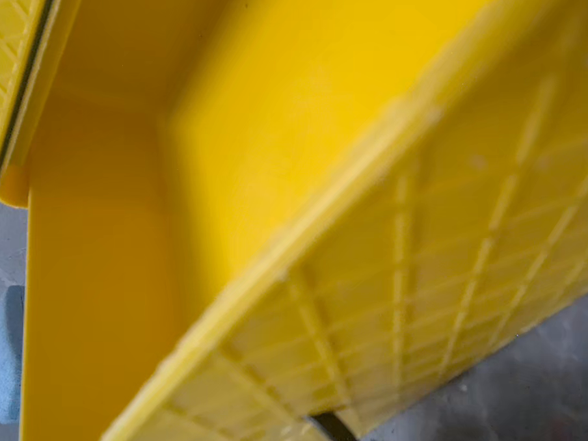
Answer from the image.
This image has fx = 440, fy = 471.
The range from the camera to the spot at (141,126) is 0.235 m.
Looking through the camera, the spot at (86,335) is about 0.176 m away.
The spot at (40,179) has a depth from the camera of 0.198 m.
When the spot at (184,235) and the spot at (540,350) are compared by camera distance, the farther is the spot at (184,235).
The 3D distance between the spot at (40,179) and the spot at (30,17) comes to 0.075 m.
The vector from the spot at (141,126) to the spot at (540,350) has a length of 0.209 m.
